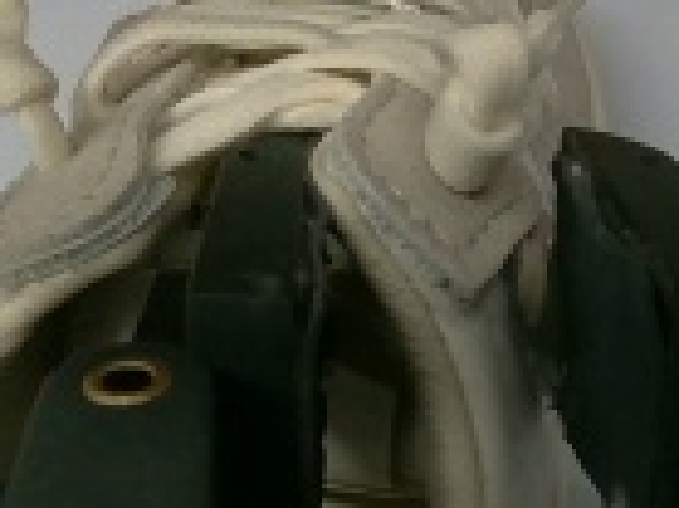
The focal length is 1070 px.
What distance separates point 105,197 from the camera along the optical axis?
0.345 feet

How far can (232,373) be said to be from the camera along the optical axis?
0.074 meters

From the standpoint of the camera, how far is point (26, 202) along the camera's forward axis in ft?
0.376

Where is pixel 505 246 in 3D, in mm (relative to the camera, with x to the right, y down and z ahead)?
(15, -1, 94)

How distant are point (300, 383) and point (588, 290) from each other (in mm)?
27

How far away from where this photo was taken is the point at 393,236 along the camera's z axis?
0.297ft

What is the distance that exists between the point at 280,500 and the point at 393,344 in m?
0.020

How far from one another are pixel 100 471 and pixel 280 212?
0.029 metres

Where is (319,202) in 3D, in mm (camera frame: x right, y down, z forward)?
(-2, -5, 91)

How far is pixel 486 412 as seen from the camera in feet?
0.296

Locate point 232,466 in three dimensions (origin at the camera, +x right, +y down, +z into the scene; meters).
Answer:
(-0.007, 0.015, 0.076)

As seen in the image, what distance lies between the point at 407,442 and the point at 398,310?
0.011 metres

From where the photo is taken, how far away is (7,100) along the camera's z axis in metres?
0.128

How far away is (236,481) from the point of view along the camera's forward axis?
7.6 centimetres

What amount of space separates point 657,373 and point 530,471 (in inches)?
1.00

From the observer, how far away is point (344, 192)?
91 mm

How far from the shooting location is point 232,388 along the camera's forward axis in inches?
2.94

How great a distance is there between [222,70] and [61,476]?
0.077 meters

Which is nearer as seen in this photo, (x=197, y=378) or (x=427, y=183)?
(x=197, y=378)
